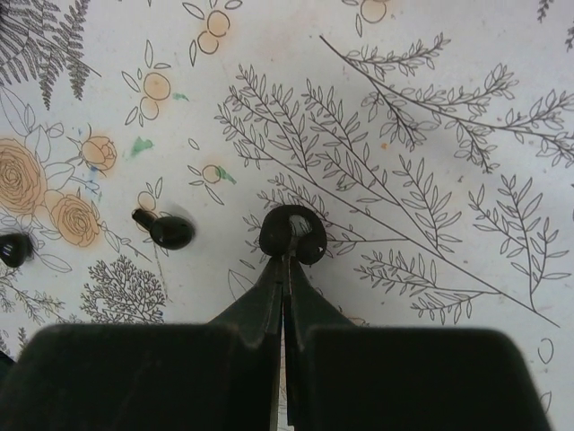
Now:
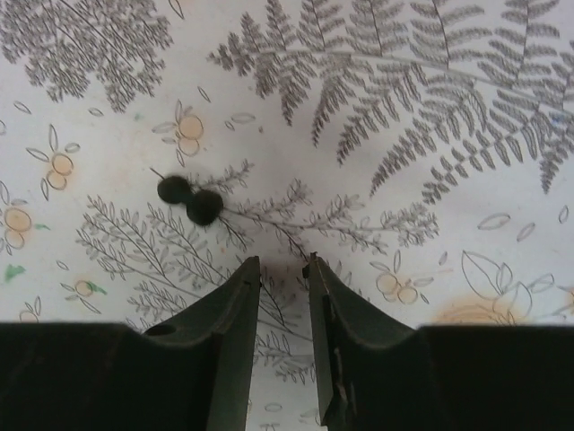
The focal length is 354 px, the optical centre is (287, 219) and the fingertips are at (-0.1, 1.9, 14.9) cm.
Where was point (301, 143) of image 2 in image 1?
[522, 15]
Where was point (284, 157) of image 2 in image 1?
[493, 34]
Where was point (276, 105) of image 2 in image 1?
out of view
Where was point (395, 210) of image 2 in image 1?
out of view
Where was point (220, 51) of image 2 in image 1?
out of view
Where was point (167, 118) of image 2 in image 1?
out of view
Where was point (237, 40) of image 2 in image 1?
out of view
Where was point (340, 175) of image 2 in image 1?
[564, 63]
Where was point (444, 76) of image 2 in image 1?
out of view
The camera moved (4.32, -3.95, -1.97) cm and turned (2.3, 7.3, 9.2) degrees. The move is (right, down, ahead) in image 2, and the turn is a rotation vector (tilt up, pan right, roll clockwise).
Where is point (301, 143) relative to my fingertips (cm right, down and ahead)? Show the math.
Match in image 1: (522, 15)
Lens distortion: small
With the camera's turn undone = (522, 15) rotated by (-2.3, -7.3, -9.2) degrees = (427, 18)
Shift in x = 427 − 301 = 126 px
Pixels from centre = 427 − 287 = 140 px
Depth = (focal length × move right − pixels from centre × move ahead) / shift = (354 × 4.32 − 140 × (-1.97)) / 126 = (1529.28 − (-275.8)) / 126 = 1805.08 / 126 = 14.3 cm
Right of the camera = (x − centre x) × depth / focal length = (301 − 287) × 14.3 / 354 = 0.6 cm
Down from the camera = (y − centre y) × depth / focal length = (143 − 219) × 14.3 / 354 = -3.1 cm
Offset = (right, down, depth) − fingertips = (0.6, -3.1, 14.3) − (-0.1, 1.9, 14.9) = (0.7, -5.0, -0.6) cm
Is that point where the fingertips would close? no
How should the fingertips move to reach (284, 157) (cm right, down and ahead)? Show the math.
Match in image 1: (493, 34)
Lens distortion: small
With the camera's turn undone = (493, 34) rotated by (-2.3, -7.3, -9.2) degrees = (405, 37)
Shift in x = 405 − 284 = 121 px
Pixels from centre = 405 − 287 = 118 px
Depth = (focal length × move right − pixels from centre × move ahead) / shift = (354 × 4.32 − 118 × (-1.97)) / 121 = (1529.28 − (-232.46)) / 121 = 1761.74 / 121 = 14.6 cm
Right of the camera = (x − centre x) × depth / focal length = (284 − 287) × 14.6 / 354 = -0.1 cm
Down from the camera = (y − centre y) × depth / focal length = (157 − 219) × 14.6 / 354 = -2.6 cm
Offset = (right, down, depth) − fingertips = (-0.1, -2.6, 14.6) − (-0.1, 1.9, 14.9) = (0.0, -4.5, -0.3) cm
Is that point where the fingertips would close? no
